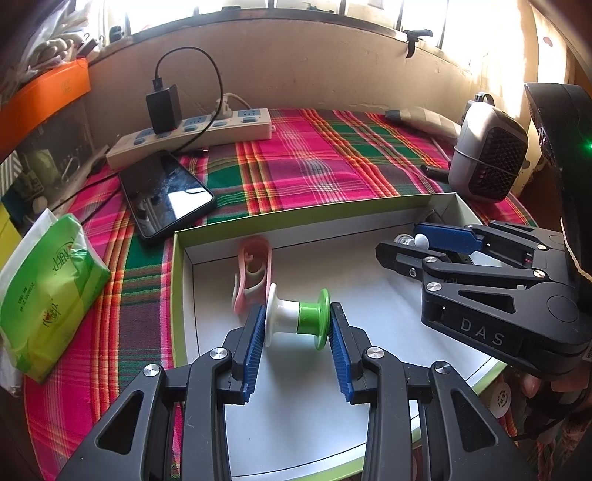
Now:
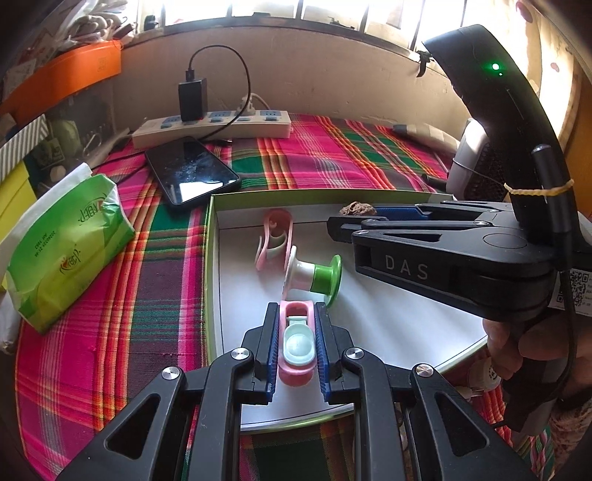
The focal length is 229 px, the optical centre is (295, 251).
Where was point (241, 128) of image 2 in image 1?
[217, 135]
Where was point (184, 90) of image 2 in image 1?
[152, 100]
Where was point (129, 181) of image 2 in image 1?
[104, 209]
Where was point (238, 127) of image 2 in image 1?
[214, 133]
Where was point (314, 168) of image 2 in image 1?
[299, 173]
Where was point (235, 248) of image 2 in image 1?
[210, 286]
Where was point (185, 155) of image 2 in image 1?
[158, 174]
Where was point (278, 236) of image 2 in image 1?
[256, 272]
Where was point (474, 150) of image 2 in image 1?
[478, 137]
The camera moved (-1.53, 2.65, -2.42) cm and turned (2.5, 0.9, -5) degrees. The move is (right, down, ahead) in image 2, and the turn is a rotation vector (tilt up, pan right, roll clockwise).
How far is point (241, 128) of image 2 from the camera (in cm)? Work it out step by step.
In image 1: (217, 135)
Lens distortion: too large to triangulate
Depth ≈ 29.0 cm
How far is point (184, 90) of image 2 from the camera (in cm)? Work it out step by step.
In image 1: (152, 100)
Lens distortion: too large to triangulate
Depth ≈ 24.0 cm
